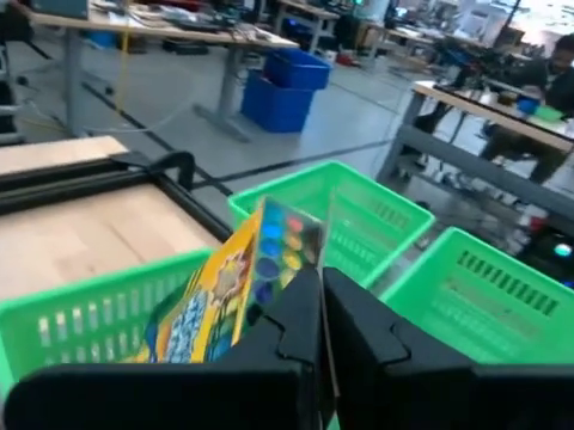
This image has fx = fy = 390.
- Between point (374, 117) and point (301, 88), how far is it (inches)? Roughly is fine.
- ~63 inches
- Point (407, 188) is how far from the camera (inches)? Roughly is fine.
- ~118 inches
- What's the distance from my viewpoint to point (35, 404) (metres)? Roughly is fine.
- ~0.03 metres
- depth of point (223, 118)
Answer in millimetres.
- ~3097 millimetres
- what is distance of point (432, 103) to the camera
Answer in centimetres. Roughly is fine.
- ~279 centimetres
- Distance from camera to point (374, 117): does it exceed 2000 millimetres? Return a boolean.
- true
